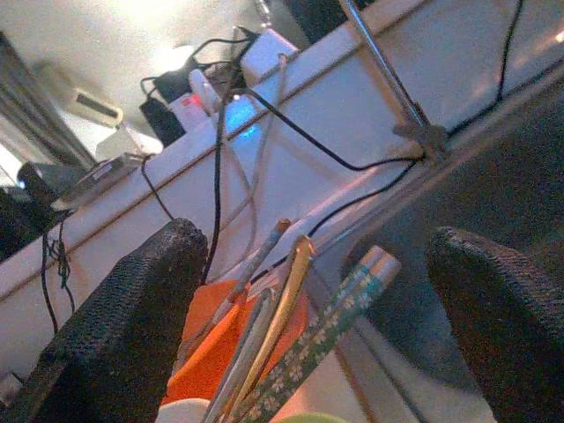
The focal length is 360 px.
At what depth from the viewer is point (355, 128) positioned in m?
0.51

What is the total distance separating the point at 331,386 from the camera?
0.22 m

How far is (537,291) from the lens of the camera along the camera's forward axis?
64mm

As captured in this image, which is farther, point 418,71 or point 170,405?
point 418,71

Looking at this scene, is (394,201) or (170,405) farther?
(394,201)

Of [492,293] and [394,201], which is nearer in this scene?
[492,293]

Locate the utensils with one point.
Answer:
[280, 315]

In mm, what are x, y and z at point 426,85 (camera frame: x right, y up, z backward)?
(212, 187, -528)

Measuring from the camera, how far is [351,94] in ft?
1.65

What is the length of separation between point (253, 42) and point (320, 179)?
0.21 m

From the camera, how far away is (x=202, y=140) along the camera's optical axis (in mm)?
489

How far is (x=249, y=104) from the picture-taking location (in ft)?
1.59

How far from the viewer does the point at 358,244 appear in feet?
1.42

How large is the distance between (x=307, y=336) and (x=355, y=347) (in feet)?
0.49

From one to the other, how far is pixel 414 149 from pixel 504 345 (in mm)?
488

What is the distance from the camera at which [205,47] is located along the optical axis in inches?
21.67

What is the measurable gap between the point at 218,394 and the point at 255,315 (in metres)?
0.03

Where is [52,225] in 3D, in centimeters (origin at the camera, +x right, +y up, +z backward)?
(-31.7, -1.8, -48.9)
